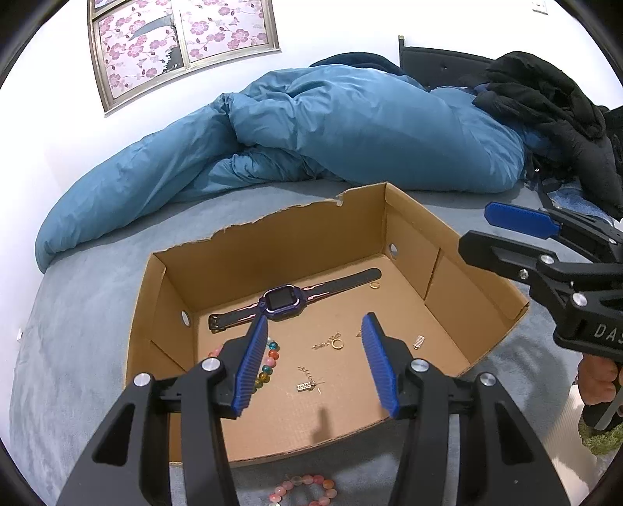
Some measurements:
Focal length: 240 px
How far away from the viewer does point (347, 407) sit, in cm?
about 19.5 centimeters

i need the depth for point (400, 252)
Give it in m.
about 0.294 meters

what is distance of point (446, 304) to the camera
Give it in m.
about 0.225 meters

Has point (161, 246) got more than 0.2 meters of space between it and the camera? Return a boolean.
true

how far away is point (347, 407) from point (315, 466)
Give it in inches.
about 2.6 inches

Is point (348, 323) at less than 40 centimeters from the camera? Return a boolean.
true

